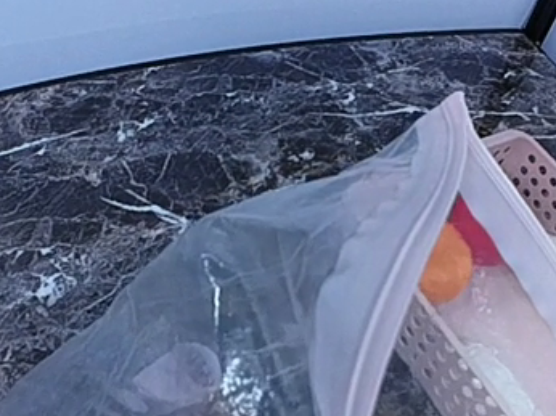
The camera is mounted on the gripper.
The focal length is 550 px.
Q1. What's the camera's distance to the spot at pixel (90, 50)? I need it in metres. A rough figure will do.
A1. 0.56 m.

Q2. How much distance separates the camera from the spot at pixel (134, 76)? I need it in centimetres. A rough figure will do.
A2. It's 56 cm away.

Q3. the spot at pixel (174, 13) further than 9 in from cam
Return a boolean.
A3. True

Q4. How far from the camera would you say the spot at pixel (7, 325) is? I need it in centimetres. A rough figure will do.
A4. It's 37 cm away.

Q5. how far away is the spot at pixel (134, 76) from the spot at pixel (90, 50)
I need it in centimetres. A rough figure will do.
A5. approx 6 cm

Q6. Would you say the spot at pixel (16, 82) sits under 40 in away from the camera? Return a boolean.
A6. True

